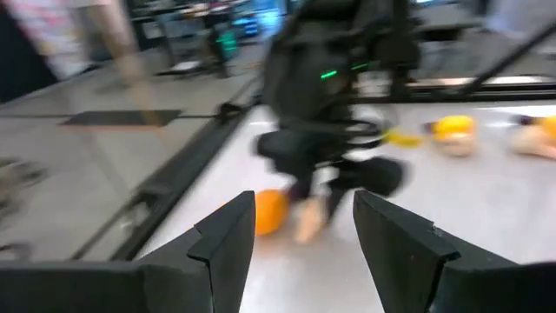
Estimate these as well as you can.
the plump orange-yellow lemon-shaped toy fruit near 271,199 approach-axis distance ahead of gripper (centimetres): 22.9
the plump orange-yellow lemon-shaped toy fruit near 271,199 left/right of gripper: left
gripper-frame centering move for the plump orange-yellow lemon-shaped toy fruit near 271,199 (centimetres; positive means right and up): -2.2, -11.8
